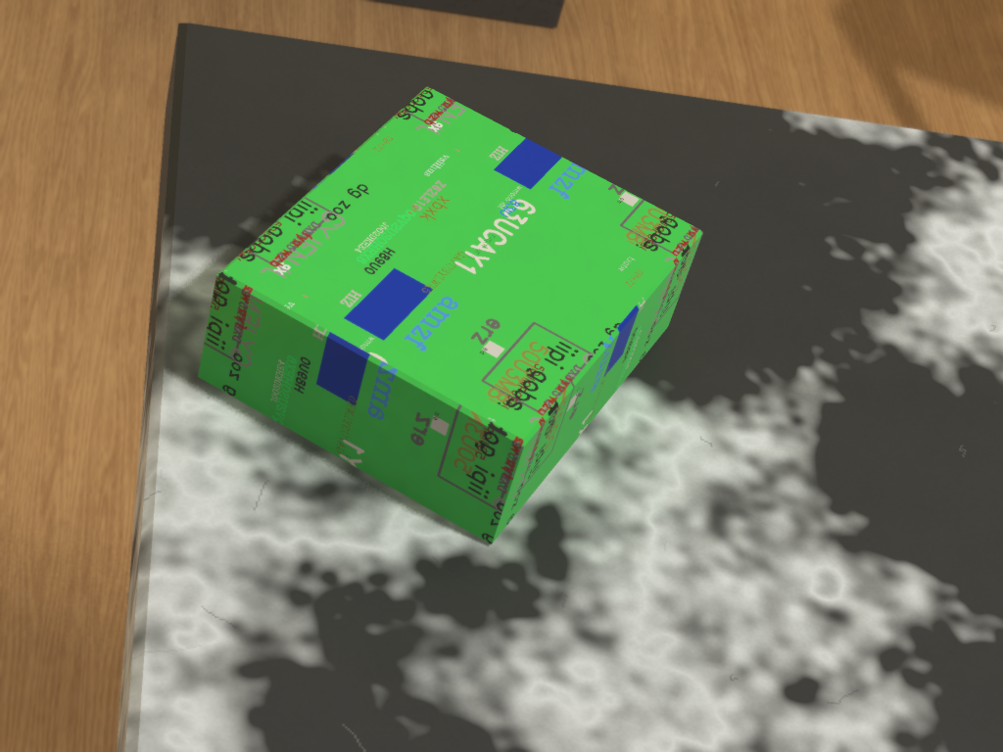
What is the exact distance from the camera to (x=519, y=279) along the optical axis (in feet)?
1.489

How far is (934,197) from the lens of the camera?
21.88 inches

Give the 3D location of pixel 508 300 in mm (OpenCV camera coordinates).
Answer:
(1, -15, 449)

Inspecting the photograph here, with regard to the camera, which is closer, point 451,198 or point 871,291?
point 451,198

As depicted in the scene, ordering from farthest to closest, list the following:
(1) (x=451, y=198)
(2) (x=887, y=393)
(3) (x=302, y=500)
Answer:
(2) (x=887, y=393) > (1) (x=451, y=198) > (3) (x=302, y=500)

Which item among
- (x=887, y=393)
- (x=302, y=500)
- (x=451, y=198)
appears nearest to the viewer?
(x=302, y=500)

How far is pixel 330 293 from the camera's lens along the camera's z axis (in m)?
0.439

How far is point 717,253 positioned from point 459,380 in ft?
0.369

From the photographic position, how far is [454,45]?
84.41 inches

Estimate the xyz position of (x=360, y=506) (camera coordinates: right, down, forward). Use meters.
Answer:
(-0.027, 0.025, 0.441)

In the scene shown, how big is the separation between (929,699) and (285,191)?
0.178m

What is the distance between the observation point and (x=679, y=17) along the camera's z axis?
226.2 cm

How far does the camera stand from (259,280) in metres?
0.437

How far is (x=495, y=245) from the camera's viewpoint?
46.0 cm

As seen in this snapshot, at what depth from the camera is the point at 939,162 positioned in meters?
0.567

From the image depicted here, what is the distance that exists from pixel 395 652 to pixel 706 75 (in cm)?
182.9

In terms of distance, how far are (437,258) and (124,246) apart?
1425mm

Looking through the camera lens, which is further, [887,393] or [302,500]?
[887,393]

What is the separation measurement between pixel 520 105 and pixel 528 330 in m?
0.116

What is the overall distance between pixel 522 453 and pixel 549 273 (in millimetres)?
49

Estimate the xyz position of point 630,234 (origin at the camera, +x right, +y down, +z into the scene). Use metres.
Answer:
(0.027, -0.029, 0.472)

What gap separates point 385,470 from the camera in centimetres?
44.3
